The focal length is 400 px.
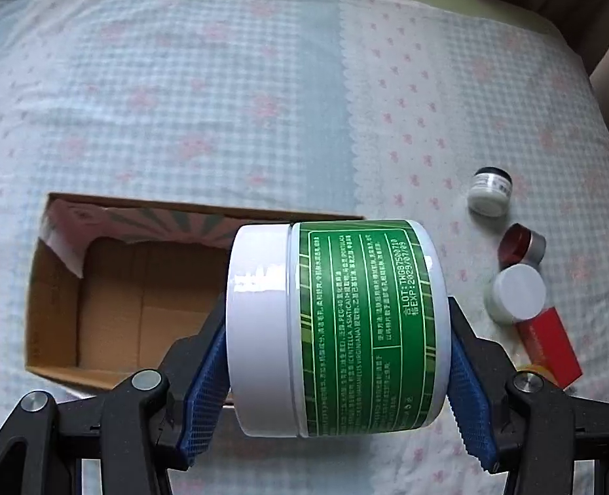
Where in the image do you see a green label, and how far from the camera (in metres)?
(338, 328), 0.095 metres

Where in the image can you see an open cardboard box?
(129, 305)

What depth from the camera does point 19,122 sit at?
463 millimetres

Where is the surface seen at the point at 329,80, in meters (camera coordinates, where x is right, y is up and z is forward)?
(0.032, 0.233, 0.532)

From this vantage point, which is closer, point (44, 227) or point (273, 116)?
point (44, 227)

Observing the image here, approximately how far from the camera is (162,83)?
50.4 cm

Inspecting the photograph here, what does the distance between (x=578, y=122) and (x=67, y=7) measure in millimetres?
936

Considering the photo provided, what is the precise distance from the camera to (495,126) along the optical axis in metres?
0.540

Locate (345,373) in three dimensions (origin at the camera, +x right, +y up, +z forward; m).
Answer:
(0.009, -0.031, 0.095)

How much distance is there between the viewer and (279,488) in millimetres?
376

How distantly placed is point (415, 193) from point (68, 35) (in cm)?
60.2

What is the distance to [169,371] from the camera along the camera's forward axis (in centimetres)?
8.7

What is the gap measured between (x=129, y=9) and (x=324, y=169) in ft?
1.419

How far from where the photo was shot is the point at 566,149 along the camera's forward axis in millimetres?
544

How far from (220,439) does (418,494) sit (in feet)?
0.739

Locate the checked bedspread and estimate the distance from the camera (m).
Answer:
(207, 95), 0.505 m

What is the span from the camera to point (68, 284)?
37.9cm

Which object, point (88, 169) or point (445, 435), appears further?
point (88, 169)

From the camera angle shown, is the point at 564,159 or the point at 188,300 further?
the point at 564,159

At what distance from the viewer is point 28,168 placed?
446 millimetres
